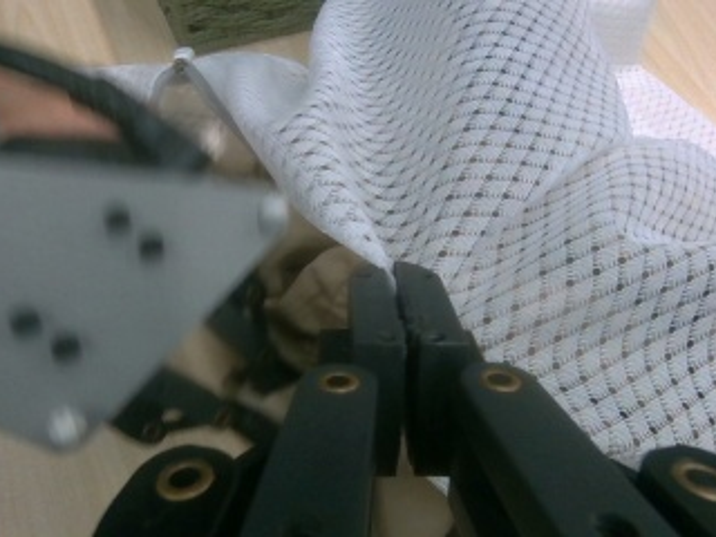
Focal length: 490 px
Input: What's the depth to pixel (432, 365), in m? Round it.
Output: 0.08 m
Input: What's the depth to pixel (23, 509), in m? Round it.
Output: 0.19 m
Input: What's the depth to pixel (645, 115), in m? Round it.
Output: 0.32 m
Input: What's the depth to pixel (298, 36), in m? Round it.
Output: 0.32 m
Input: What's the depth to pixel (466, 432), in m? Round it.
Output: 0.07 m
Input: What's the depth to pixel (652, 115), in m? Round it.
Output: 0.32 m
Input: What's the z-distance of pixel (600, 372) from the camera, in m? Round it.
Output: 0.14 m
